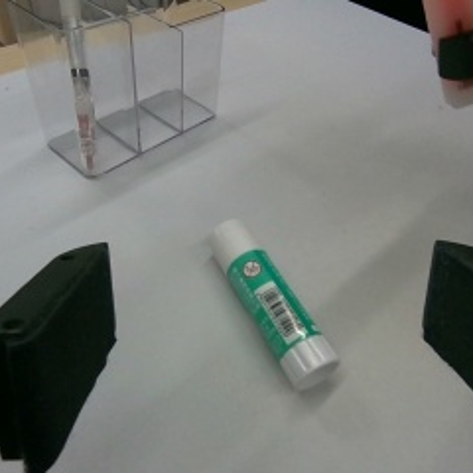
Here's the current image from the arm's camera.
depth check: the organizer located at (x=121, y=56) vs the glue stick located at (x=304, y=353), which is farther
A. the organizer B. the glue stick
A. the organizer
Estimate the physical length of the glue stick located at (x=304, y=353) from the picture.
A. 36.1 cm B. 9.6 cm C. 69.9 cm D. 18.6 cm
B. 9.6 cm
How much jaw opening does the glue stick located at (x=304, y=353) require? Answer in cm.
2.1 cm
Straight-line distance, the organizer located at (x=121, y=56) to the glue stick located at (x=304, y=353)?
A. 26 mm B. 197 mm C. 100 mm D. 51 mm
B. 197 mm
